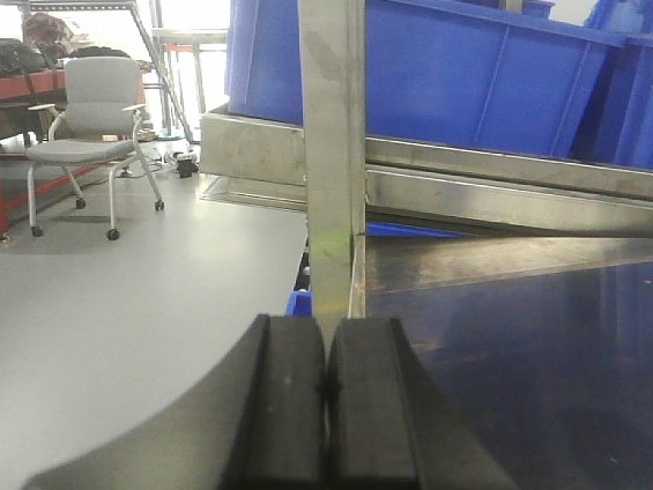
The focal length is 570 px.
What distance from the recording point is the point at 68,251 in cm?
238.6

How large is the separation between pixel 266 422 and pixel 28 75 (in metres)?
3.091

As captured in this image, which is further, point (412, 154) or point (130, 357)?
point (130, 357)

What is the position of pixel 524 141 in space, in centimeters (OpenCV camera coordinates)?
(24.6, -13.0, 71.9)

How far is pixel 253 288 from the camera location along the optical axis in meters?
2.040

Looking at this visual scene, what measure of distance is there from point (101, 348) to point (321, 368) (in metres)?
1.756

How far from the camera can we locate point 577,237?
618mm

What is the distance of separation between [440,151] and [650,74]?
0.804 feet

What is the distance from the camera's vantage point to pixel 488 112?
70.3cm

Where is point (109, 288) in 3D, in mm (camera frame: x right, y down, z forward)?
(-786, 157, 2059)

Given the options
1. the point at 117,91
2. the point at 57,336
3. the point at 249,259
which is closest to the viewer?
the point at 57,336

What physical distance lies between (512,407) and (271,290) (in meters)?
1.694

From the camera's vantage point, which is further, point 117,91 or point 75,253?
point 117,91

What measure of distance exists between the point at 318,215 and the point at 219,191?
13.5cm

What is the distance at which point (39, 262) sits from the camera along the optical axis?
229.1cm

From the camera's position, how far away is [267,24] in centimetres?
63.0

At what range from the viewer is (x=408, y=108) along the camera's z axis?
69.7 centimetres

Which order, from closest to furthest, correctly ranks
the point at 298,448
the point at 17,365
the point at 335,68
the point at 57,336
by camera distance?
the point at 298,448, the point at 335,68, the point at 17,365, the point at 57,336

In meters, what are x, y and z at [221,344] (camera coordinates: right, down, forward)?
(-0.315, 0.298, 1.712)

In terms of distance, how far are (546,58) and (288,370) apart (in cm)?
68.4

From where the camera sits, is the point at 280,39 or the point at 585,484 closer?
the point at 585,484

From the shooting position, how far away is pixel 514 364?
0.395 meters

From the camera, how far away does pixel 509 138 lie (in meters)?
0.717
